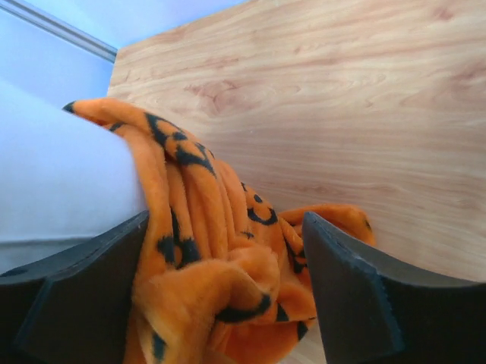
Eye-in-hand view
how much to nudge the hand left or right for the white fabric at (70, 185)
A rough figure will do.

Approximately 5 centimeters to the left.

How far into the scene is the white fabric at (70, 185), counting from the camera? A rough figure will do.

The depth is 11 centimeters.

